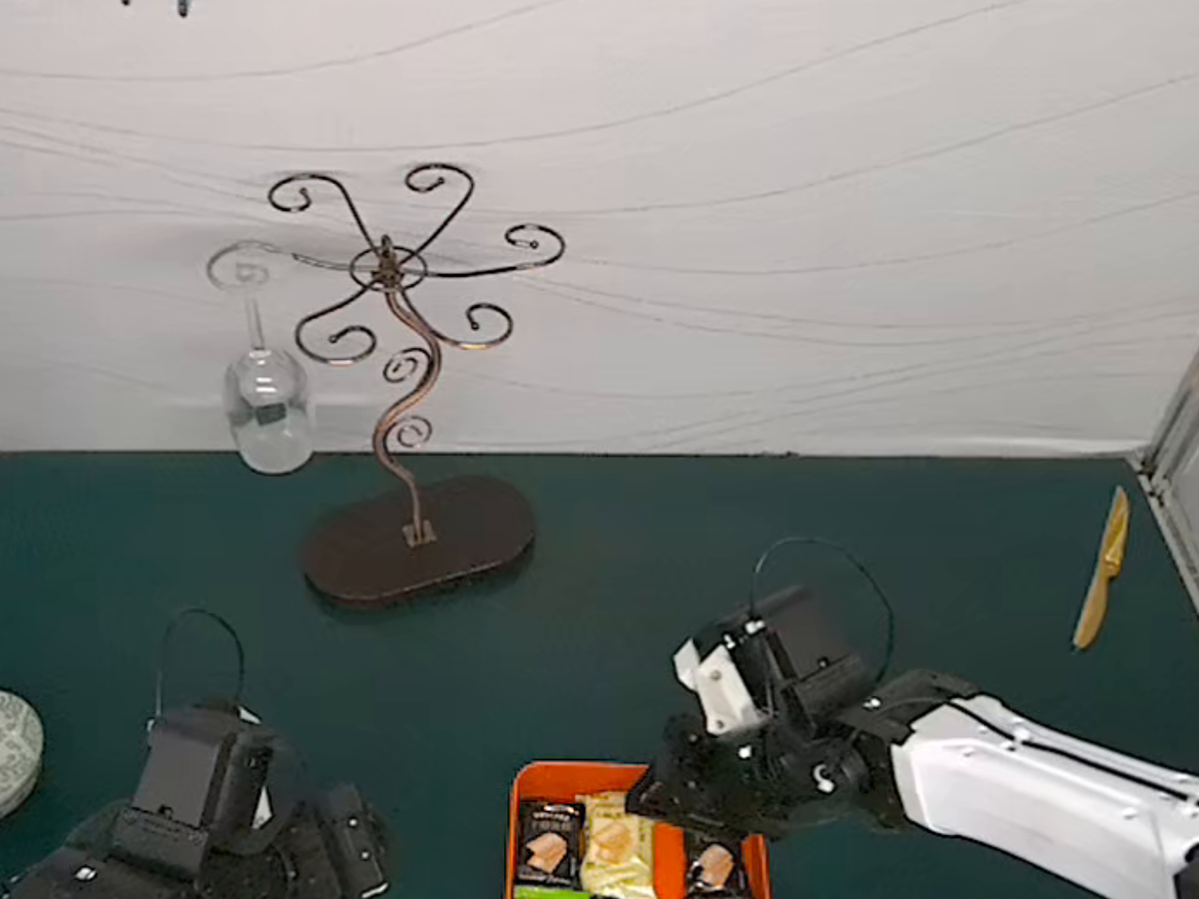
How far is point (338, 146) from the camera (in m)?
1.021
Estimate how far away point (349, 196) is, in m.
0.968
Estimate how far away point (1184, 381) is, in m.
1.218
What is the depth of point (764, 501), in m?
1.211
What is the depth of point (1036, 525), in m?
1.192
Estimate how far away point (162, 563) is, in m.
1.154
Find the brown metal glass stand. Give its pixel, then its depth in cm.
(430, 534), 116.1 cm
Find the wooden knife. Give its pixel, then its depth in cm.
(1088, 631), 110.3 cm
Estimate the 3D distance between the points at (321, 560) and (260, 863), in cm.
47.9
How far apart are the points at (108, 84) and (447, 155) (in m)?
0.267
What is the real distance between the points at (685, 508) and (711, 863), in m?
0.367
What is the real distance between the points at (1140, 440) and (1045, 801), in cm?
81.6
